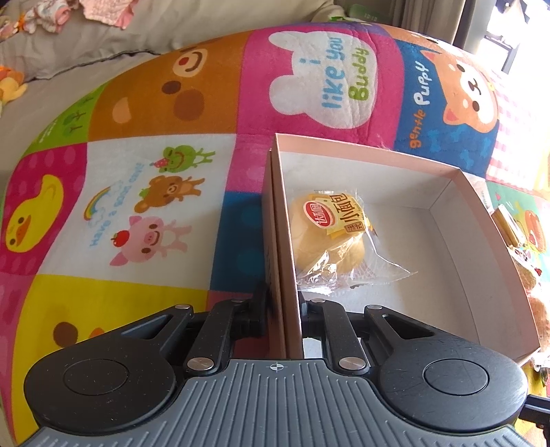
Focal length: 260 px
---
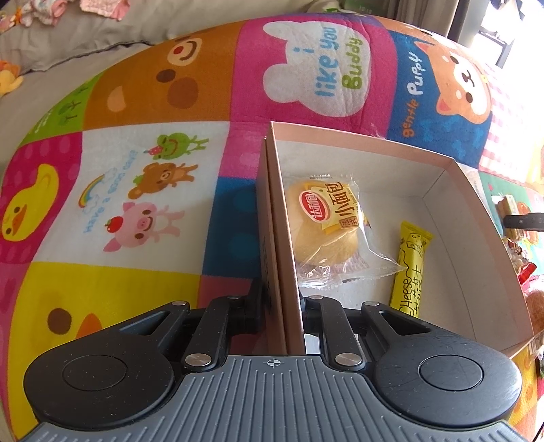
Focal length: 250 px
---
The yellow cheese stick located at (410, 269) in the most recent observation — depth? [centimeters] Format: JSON {"answer_cm": 18.0}
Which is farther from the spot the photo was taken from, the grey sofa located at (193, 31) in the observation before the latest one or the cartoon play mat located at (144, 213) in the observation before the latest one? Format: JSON {"answer": "grey sofa"}
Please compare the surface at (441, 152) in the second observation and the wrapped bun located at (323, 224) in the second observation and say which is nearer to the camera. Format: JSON {"answer": "wrapped bun located at (323, 224) in the second observation"}
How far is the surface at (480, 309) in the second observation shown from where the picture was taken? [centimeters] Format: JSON {"answer_cm": 15.5}
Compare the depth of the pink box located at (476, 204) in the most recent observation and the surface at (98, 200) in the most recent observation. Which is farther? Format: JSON {"answer": "surface at (98, 200) in the most recent observation"}
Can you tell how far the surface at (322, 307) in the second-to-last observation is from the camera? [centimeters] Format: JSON {"answer_cm": 9.6}
